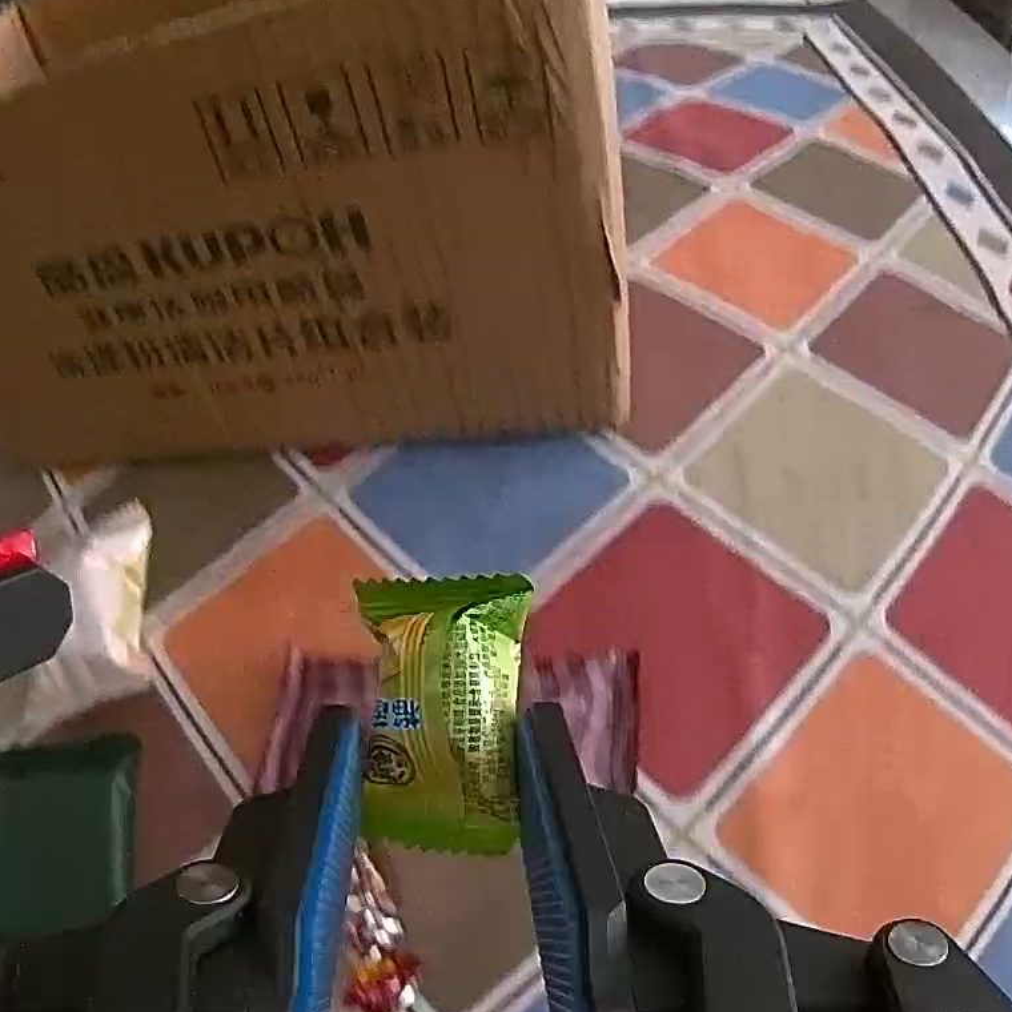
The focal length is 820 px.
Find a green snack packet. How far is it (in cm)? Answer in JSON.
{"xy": [446, 717], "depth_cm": 11.1}
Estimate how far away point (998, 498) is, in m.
0.210
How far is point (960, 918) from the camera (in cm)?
14.6
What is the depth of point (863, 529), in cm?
21.6
